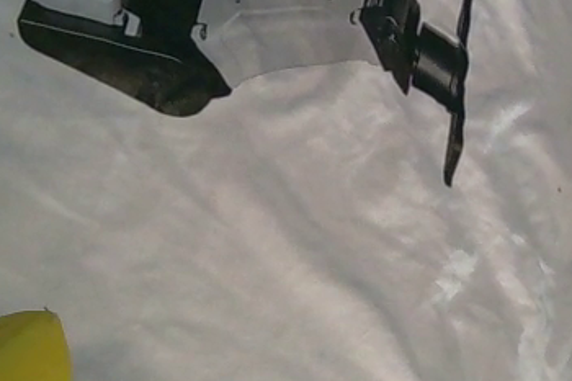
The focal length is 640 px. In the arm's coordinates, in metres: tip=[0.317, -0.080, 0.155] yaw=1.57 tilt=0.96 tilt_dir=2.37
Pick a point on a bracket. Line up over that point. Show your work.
Bracket: at (278, 23)
Going straight down, the gripper lands at: (8, 275)
Error right in the image ≈ 0.103 m
Error up in the image ≈ 0.101 m
Image right, in the arm's axes = (cos(yaw), sin(yaw)) = (cos(1.57), sin(1.57)) = (0.001, 1.000)
Image up, in the arm's axes = (-sin(yaw), cos(yaw)) = (-1.000, 0.001)
Move = error right · image right + error up · image up = 0.103 · (0.001, 1.000) + 0.101 · (-1.000, 0.001) = (-0.101, 0.103) m
New position = tip + move = (0.317, -0.080) + (-0.101, 0.103) = (0.216, 0.023) m
Length of the move = √((-0.101)² + 0.103²) = 0.144 m
Already lined up (within 0.02 m)? 0.144 ≥ 0.02, so no
